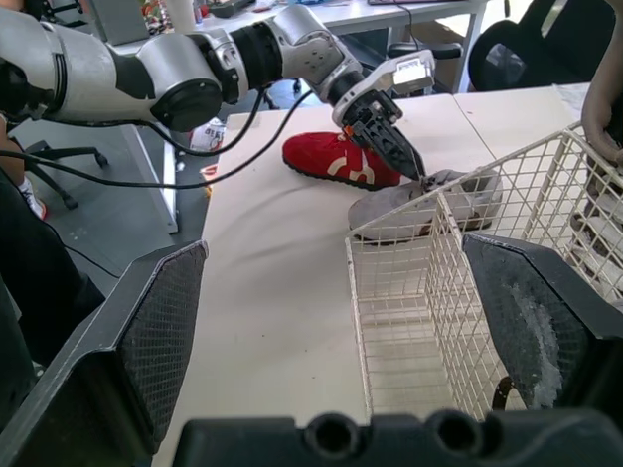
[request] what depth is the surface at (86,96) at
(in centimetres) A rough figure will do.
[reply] About 30 cm
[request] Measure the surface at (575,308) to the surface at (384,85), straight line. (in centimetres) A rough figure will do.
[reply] About 39 cm
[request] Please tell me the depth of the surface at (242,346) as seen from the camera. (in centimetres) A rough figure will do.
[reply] About 35 cm
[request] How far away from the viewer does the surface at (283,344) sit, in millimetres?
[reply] About 343 mm
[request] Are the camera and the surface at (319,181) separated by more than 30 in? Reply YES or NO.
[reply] NO
